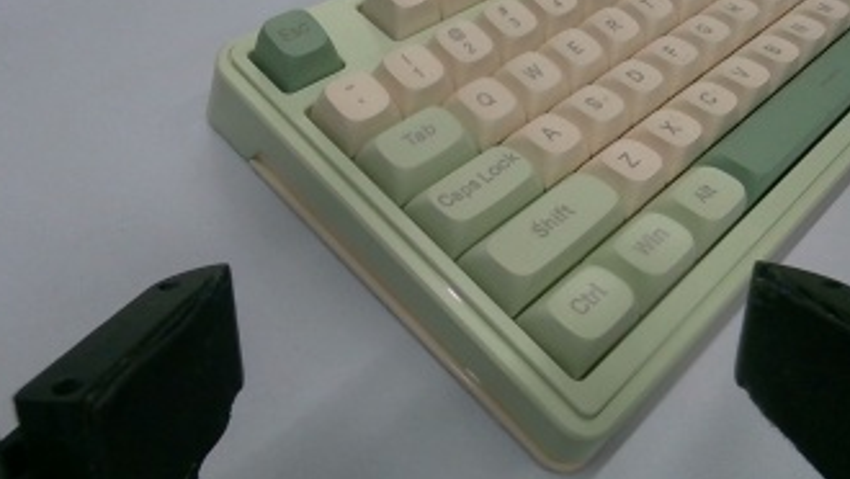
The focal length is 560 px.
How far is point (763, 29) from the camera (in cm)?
18.6
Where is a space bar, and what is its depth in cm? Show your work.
Pixel: (774, 137)
Edges: (796, 75), (838, 120)
Size in pixels = √((838 - 796)² + (120 - 75)²) = 62 px
True size ≈ 1.8 cm
Distance from the camera = focal length · true size / size in pixels = 560 · 1.8 / 62 = 16.3 cm
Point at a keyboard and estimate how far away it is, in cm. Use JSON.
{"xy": [552, 124], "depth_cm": 14.4}
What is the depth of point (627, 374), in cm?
11.4
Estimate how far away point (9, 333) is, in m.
0.13
